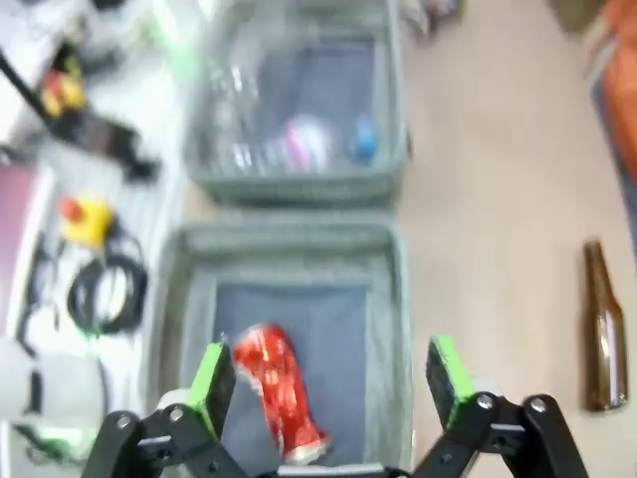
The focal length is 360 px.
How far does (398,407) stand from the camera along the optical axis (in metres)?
0.294

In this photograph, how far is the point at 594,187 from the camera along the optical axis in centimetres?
39.3

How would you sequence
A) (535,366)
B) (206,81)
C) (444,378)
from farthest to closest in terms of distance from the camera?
(206,81) → (535,366) → (444,378)

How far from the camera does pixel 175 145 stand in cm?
62.0

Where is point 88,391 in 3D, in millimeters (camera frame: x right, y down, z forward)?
(-349, 219, 440)

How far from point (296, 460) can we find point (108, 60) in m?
0.931

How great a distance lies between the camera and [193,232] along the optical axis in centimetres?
33.0

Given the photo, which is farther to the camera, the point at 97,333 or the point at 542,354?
the point at 97,333

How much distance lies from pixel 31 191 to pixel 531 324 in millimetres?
847

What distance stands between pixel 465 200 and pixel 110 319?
1.766 feet

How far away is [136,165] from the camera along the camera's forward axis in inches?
24.23

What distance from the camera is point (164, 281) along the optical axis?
1.037 feet

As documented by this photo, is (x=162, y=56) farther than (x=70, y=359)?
Yes

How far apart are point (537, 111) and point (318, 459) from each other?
1.735 feet

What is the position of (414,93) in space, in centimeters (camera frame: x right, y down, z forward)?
(13.0, -21.0, 45.6)

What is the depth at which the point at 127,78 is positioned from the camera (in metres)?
0.695

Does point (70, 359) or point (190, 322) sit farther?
point (70, 359)

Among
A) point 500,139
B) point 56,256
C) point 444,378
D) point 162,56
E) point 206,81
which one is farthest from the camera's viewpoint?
point 162,56

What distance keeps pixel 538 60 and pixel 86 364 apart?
0.880 metres

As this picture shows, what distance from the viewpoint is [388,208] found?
1.274 ft

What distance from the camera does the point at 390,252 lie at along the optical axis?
0.337m

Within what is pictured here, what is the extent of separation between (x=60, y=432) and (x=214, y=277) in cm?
35.4

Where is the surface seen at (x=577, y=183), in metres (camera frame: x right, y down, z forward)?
(0.347, -0.084, 0.397)
